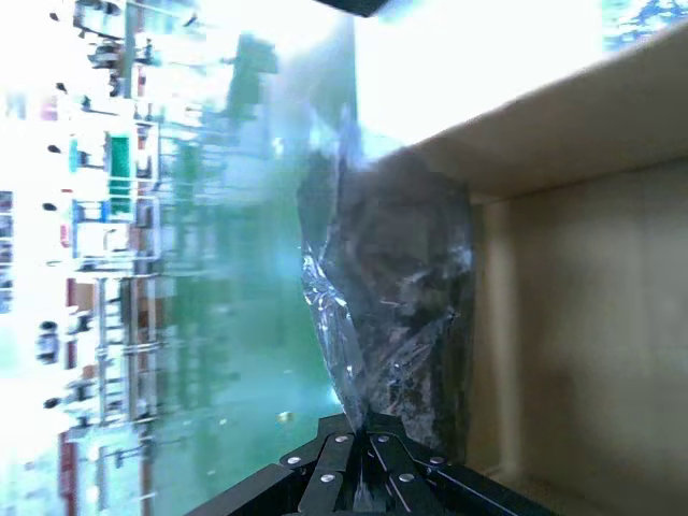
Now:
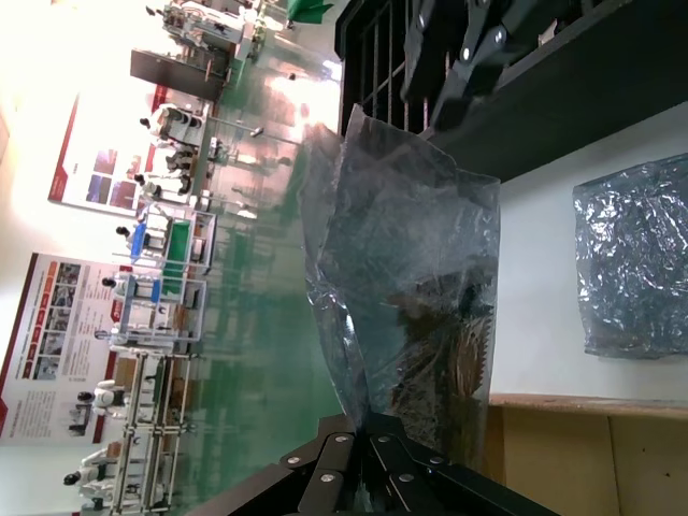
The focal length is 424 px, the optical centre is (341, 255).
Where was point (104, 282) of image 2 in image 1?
[45, 207]
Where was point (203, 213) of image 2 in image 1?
[143, 122]
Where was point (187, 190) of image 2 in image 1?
[118, 93]
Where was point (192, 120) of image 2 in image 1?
[109, 7]
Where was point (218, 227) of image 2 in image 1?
[162, 138]
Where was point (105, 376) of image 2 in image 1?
[67, 304]
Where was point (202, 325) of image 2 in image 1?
[160, 243]
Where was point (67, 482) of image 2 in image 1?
[47, 406]
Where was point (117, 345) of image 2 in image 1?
[73, 271]
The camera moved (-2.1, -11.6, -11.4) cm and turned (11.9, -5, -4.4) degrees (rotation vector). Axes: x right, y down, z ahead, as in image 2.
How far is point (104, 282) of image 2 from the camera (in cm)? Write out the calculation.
In image 1: (45, 207)
Lens distortion: small
Without the rotation = (45, 207) rotated by (-11.9, 5, 4.4) degrees = (100, 276)
Parallax in y = 276 - 282 = -6 px, too small to triangulate
Depth ≈ 625.5 cm
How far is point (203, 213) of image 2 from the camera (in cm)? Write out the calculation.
In image 1: (143, 122)
Lens distortion: small
Without the rotation = (143, 122) rotated by (-11.9, 5, 4.4) degrees = (201, 205)
Parallax in y = 205 - 213 = -8 px, too small to triangulate
Depth ≈ 663.7 cm
